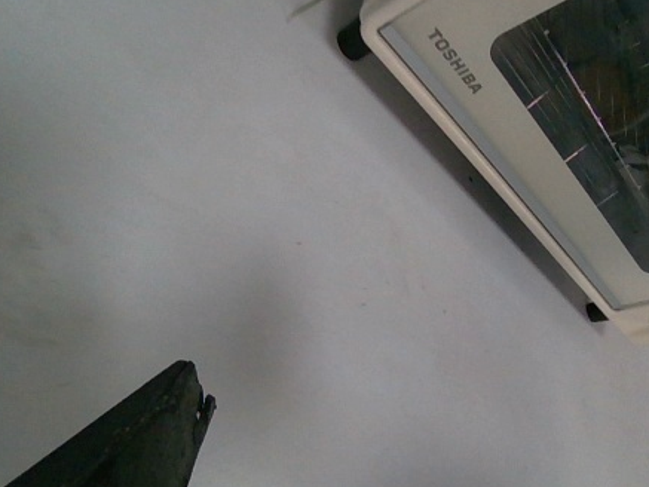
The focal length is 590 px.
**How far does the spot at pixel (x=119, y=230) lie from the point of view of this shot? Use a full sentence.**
The spot at pixel (x=119, y=230) sits 18.5 cm from the camera.

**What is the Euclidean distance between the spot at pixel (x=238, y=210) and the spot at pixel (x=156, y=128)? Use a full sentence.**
A straight line from the spot at pixel (x=238, y=210) to the spot at pixel (x=156, y=128) would be 3.9 cm long.

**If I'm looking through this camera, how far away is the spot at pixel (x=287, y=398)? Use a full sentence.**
Seen from the camera, the spot at pixel (x=287, y=398) lies at a depth of 21.3 cm.

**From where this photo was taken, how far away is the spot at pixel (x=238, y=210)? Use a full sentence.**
The camera is separated from the spot at pixel (x=238, y=210) by 22.3 cm.

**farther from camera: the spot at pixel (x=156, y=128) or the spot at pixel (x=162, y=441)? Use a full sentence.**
Of the spot at pixel (x=156, y=128) and the spot at pixel (x=162, y=441), the one with the larger depth is the spot at pixel (x=156, y=128).

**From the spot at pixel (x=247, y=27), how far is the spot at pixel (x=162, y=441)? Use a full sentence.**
Measured point to point, the spot at pixel (x=247, y=27) and the spot at pixel (x=162, y=441) are 21.1 cm apart.

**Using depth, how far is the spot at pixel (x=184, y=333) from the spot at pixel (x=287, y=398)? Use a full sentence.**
The direct distance between the spot at pixel (x=184, y=333) and the spot at pixel (x=287, y=398) works out to 4.7 cm.

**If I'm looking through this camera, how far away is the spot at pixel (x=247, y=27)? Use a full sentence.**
The spot at pixel (x=247, y=27) sits 25.9 cm from the camera.

